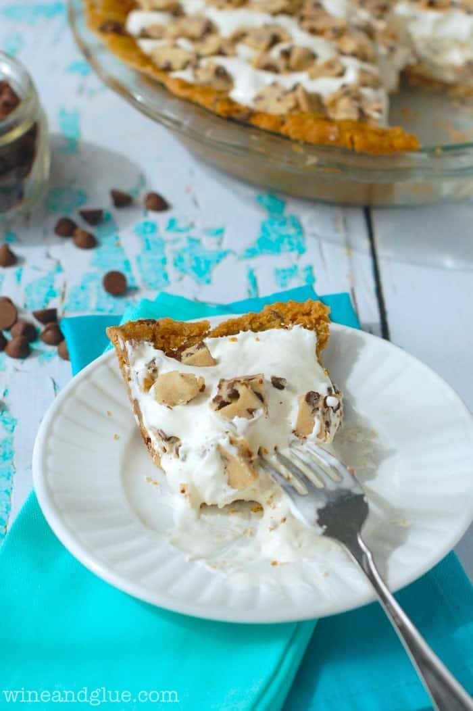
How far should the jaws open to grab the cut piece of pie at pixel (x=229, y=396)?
8.0 cm

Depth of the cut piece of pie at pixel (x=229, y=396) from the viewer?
52.2 cm

